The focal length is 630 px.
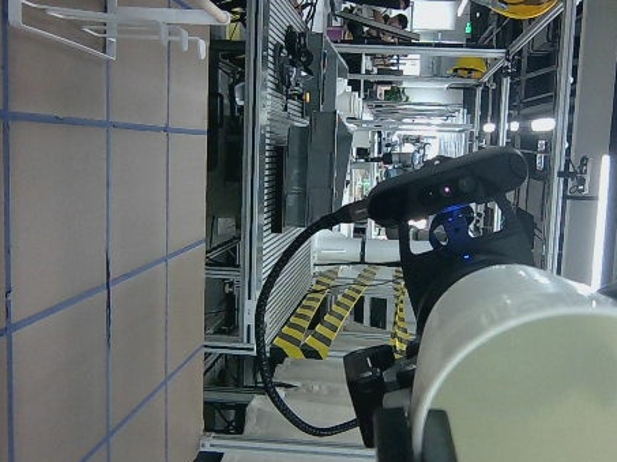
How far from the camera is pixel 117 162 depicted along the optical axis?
0.99 metres

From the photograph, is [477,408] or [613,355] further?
[477,408]

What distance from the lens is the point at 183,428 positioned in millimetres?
1378

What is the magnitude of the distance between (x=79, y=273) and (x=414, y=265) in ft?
2.24

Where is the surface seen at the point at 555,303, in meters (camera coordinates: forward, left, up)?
(0.146, -0.058, -0.017)

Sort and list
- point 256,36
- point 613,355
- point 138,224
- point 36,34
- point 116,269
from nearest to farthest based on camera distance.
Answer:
1. point 613,355
2. point 36,34
3. point 116,269
4. point 138,224
5. point 256,36

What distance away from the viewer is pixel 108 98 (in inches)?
37.44

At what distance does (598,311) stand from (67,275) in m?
0.83

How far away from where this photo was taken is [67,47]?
832 millimetres

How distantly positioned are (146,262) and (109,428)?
0.906ft

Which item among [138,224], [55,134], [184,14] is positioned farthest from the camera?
[138,224]

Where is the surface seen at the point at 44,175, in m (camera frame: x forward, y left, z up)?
(0.799, 0.321, 0.068)

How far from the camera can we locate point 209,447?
1.50m

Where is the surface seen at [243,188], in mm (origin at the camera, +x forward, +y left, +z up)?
(2033, 207, 135)

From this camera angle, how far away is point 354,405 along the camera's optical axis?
0.848ft

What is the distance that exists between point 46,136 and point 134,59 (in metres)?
0.28

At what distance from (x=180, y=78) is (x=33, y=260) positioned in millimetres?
564

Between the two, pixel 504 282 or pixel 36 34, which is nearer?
pixel 504 282

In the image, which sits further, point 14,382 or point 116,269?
point 116,269

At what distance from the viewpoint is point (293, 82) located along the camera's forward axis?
7.473 feet

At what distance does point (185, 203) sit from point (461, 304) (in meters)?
1.17

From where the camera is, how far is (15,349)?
765mm

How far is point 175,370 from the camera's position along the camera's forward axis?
4.260 ft
